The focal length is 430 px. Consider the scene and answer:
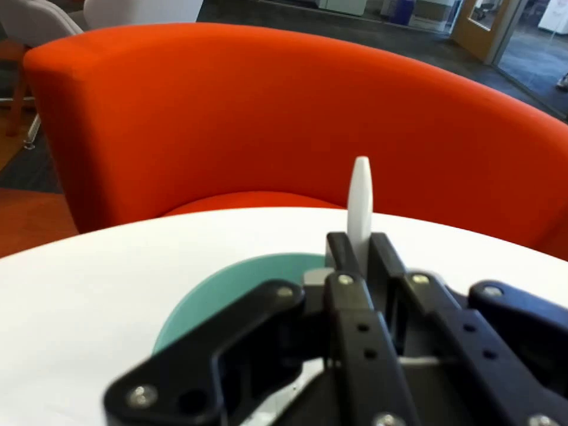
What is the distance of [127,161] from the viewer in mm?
758

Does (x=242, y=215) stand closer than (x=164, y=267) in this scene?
No

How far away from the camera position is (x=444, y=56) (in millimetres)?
4780

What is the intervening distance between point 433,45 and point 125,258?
545.9 centimetres

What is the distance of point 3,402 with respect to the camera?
0.239 metres

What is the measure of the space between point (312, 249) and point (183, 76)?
21.35 inches

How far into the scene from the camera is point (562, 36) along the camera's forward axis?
4851 millimetres

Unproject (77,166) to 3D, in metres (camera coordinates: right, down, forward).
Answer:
(-0.336, -0.076, 0.703)

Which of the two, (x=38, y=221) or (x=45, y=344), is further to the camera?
(x=38, y=221)

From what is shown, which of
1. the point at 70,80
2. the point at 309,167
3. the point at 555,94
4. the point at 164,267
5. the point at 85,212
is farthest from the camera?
the point at 555,94

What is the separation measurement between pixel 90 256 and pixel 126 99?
1.470 feet

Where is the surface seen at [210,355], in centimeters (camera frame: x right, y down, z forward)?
(-1.6, 3.1, 9.4)

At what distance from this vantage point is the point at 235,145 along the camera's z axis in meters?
0.964

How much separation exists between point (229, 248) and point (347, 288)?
0.888ft

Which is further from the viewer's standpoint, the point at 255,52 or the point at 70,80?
the point at 255,52

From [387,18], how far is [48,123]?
5.801 meters

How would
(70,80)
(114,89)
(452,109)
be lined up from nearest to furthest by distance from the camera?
(70,80) < (114,89) < (452,109)

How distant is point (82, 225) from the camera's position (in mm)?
791

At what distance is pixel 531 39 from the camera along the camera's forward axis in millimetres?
4988

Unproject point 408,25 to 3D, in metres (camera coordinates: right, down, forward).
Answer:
(1.601, -2.414, 5.630)

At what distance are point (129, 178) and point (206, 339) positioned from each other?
2.393 feet

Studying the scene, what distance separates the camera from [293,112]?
95.2 centimetres

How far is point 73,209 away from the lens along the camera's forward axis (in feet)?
2.521
